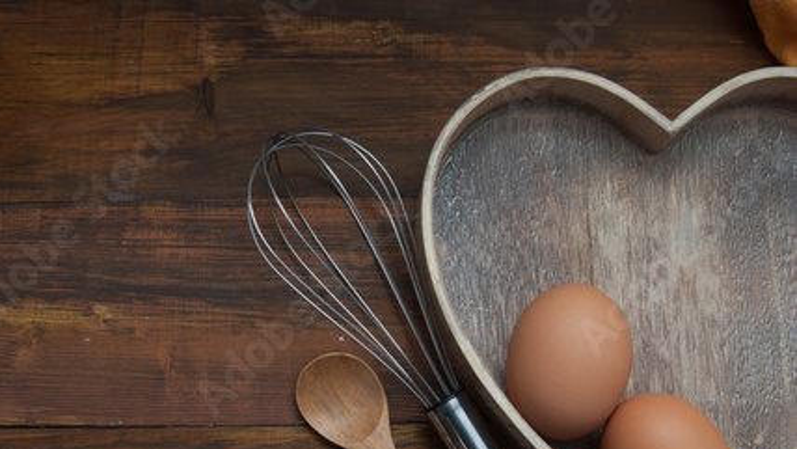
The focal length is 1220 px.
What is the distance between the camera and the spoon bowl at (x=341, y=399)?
0.474 m
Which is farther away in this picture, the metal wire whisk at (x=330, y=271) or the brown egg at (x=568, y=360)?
The metal wire whisk
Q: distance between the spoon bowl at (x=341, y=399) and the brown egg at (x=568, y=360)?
0.096 m
